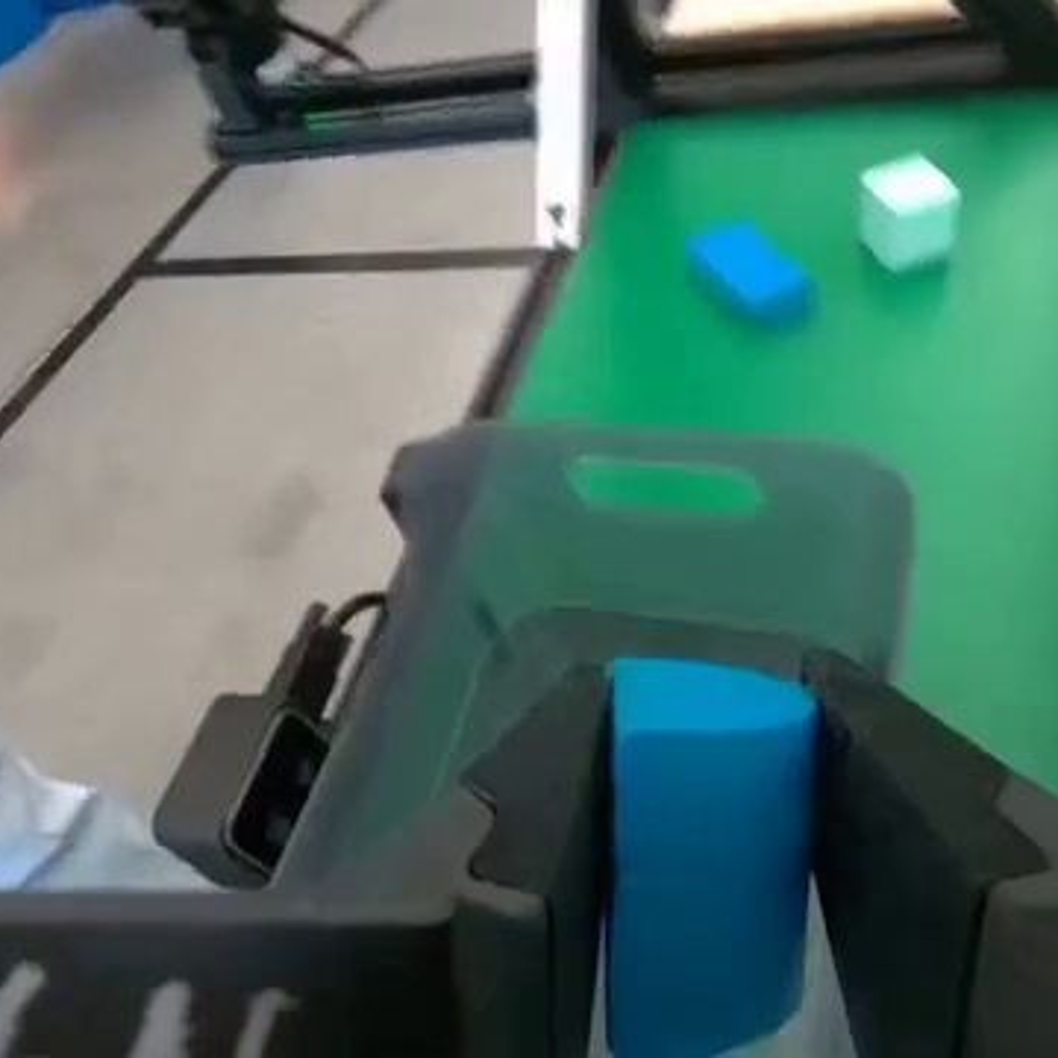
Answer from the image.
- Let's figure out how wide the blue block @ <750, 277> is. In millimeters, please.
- 34 mm
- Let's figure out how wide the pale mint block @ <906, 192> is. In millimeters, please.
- 37 mm
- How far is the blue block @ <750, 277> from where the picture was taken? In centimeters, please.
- 39.5 cm
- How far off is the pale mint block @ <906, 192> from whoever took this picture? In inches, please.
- 15.2 in
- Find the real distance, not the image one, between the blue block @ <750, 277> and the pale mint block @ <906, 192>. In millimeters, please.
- 71 mm
